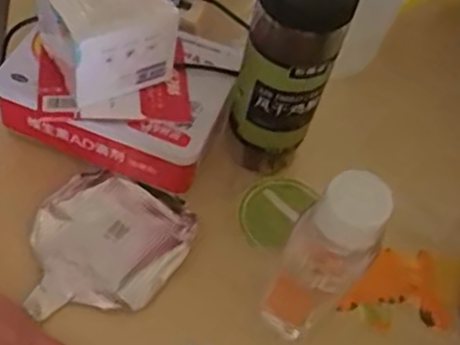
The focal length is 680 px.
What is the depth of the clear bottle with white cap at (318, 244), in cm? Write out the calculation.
Endpoints: (382, 179), (267, 326)
Actual size ≈ 9.8 cm
Apparent size = √((382 − 267)² + (326 − 179)²) = 187 px
Distance = focal length × actual size / apparent size = 680 × 9.8 / 187 = 35.6 cm
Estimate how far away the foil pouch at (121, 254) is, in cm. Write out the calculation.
Endpoints: (29, 236), (195, 236)
Actual size ≈ 10.7 cm
Apparent size = 195 − 29 = 166 px
Distance = focal length × actual size / apparent size = 680 × 10.7 / 166 = 43.8 cm
